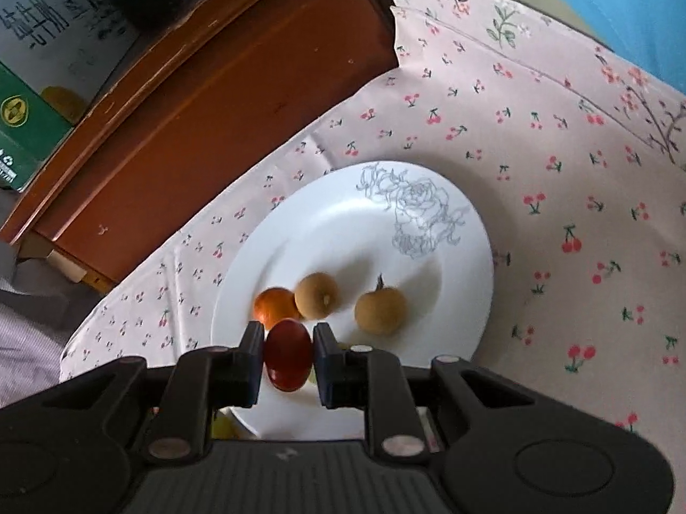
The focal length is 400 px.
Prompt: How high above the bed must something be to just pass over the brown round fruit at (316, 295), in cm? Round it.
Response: 3 cm

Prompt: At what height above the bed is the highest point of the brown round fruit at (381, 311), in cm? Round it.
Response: 3 cm

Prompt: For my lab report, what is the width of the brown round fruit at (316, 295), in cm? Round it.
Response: 3 cm

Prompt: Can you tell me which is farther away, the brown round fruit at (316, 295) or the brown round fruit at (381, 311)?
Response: the brown round fruit at (316, 295)

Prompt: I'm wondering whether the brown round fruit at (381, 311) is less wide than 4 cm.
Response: yes

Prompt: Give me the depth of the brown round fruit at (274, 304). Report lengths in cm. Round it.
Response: 26 cm

